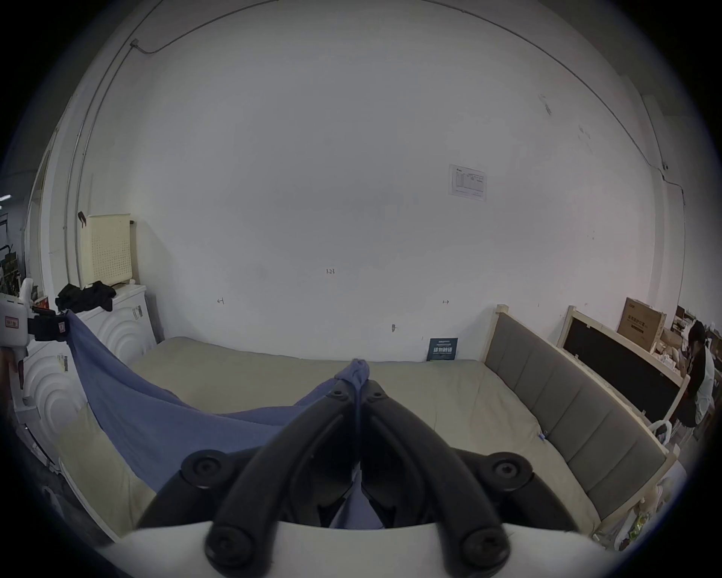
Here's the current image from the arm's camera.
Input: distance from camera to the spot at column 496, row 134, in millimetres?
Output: Around 838 mm
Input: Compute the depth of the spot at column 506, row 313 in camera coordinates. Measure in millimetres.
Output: Around 1012 mm
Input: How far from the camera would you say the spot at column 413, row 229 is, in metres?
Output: Around 0.986 m
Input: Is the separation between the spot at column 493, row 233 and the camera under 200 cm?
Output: Yes
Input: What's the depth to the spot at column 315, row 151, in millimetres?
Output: Around 880 mm
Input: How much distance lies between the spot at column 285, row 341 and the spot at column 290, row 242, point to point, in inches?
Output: Around 21.1 in
